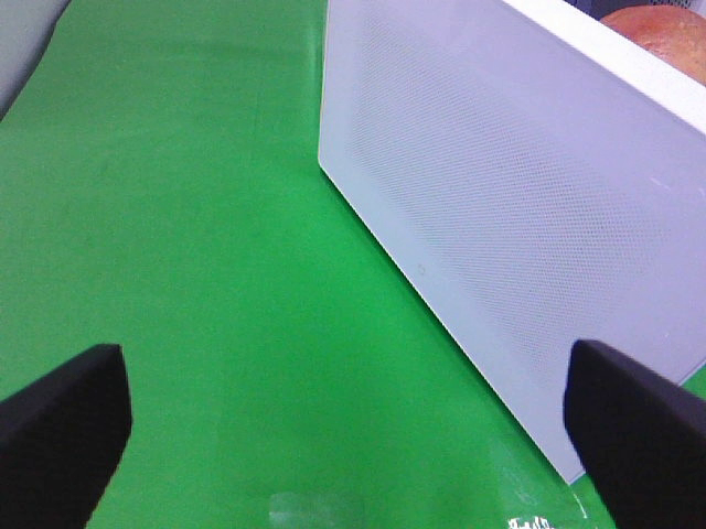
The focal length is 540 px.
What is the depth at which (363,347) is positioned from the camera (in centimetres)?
40.0

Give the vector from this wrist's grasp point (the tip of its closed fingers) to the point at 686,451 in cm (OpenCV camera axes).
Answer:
(5.1, 0.0, -3.8)

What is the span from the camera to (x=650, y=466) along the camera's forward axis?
0.305 feet

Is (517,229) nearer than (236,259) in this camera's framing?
Yes

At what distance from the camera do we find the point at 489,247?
32.2 centimetres

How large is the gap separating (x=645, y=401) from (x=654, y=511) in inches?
0.71

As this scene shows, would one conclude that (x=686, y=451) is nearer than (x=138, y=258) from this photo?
Yes

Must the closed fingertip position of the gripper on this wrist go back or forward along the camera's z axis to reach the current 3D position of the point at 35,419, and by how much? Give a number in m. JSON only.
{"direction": "back", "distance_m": 0.034}

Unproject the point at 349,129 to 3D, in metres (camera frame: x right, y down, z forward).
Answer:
(-0.001, -0.088, 0.433)

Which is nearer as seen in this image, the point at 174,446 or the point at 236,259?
the point at 174,446

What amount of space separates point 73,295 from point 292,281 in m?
0.17

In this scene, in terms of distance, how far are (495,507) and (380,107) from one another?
0.27 metres

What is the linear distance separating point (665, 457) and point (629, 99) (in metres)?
0.16

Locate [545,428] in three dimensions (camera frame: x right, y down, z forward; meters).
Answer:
(0.119, 0.115, 0.337)

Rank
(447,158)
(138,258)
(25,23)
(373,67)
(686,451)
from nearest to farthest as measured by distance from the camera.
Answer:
(686,451)
(447,158)
(373,67)
(138,258)
(25,23)

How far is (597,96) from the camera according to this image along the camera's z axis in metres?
0.23

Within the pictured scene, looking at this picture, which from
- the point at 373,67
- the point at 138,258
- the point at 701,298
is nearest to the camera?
the point at 701,298

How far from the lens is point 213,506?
0.32 meters

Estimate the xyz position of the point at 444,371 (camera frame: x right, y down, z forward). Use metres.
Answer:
(0.066, 0.094, 0.389)

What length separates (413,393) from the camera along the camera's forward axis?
0.38m

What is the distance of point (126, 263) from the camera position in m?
0.44

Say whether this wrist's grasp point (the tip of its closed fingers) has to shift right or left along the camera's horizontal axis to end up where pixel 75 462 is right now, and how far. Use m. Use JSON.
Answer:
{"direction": "left", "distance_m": 0.049}

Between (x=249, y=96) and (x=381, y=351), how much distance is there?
0.35 metres

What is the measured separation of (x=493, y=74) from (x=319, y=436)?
9.57 inches

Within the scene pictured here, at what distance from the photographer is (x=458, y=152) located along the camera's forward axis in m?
0.32

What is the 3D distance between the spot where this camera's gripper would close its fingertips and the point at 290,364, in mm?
277

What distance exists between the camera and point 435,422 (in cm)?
36.4
